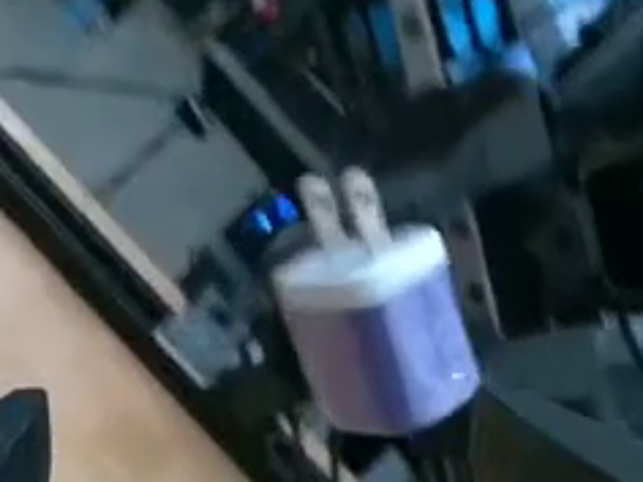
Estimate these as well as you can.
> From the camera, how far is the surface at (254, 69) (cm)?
114.8 centimeters
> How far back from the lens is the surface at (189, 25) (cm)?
503.5 centimeters
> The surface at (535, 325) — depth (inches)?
10.8 inches
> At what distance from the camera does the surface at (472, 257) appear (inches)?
10.5 inches
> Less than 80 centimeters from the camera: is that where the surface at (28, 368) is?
Yes
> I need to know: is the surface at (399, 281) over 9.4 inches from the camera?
No
